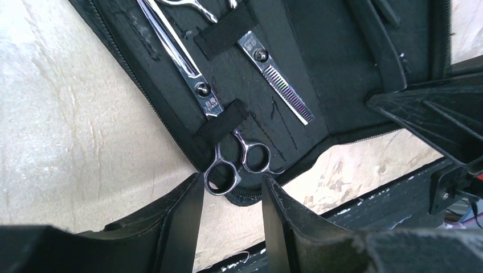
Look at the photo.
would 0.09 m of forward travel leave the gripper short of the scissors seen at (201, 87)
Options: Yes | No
No
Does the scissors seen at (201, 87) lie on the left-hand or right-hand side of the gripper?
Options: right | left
left
